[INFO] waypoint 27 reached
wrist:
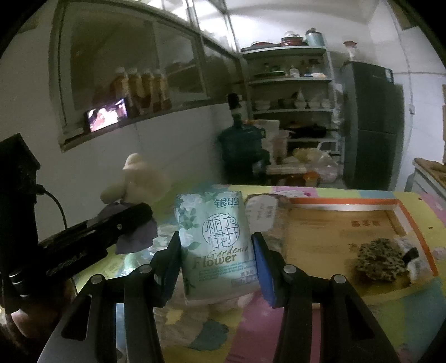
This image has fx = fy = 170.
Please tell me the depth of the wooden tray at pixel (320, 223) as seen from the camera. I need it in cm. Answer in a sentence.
That's 29.2 centimeters.

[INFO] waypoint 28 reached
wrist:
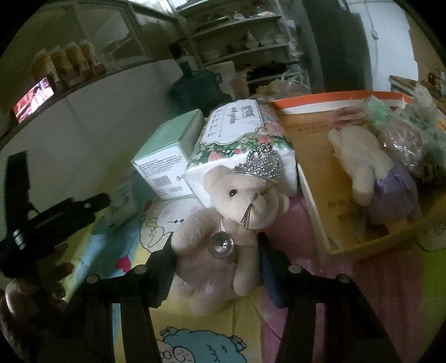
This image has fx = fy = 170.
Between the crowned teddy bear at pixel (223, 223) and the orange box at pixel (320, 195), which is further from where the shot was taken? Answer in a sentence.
The orange box is further away.

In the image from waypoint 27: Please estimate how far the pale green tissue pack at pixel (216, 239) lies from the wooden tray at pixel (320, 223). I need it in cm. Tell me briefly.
27.8 centimeters or so.

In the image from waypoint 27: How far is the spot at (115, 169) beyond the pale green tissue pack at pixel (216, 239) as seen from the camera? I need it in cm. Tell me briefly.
Estimated 31.3 centimeters.

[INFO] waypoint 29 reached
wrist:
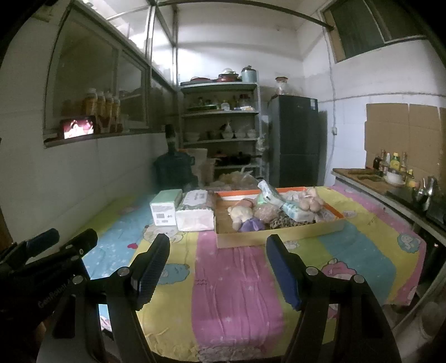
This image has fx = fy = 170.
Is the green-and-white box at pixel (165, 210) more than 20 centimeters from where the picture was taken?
yep

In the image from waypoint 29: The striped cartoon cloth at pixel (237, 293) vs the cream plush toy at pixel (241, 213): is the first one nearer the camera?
yep

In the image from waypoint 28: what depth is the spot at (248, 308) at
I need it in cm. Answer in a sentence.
The spot at (248, 308) sits about 9.2 centimeters away.

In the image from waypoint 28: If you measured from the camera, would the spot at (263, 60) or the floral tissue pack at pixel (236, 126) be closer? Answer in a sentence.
The closer one is the floral tissue pack at pixel (236, 126).

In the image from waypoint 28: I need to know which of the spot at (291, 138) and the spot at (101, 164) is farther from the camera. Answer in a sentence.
The spot at (101, 164) lies farther out.

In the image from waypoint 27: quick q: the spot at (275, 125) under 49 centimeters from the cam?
nope

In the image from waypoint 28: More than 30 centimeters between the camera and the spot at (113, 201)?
nope

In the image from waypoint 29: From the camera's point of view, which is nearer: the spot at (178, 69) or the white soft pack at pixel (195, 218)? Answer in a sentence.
That's the white soft pack at pixel (195, 218).

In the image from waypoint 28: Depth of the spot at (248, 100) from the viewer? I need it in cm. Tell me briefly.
Depth: 18.3 centimeters.

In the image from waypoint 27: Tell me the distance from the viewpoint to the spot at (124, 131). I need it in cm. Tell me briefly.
43.3 centimeters from the camera.

